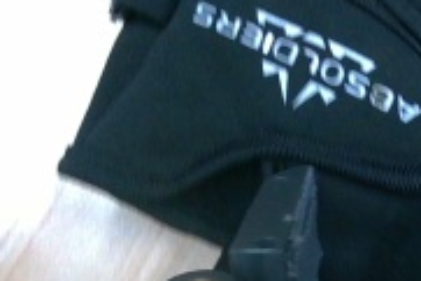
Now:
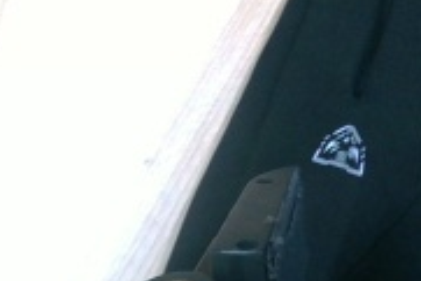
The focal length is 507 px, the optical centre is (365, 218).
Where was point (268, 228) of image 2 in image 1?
on the gripper
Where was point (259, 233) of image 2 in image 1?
on the gripper
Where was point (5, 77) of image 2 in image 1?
out of view
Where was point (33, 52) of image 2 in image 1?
out of view
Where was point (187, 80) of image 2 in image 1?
out of view
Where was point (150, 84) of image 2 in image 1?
out of view
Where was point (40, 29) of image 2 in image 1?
out of view
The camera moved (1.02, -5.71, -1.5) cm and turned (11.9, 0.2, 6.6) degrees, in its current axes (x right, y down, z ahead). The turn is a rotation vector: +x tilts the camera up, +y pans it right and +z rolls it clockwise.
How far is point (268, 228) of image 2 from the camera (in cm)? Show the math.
Match in image 1: it moves with the camera, so can't triangulate
Estimated depth ≈ 8.2 cm
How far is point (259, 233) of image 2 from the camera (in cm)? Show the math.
Match in image 1: it moves with the camera, so can't triangulate
Estimated depth ≈ 8.1 cm
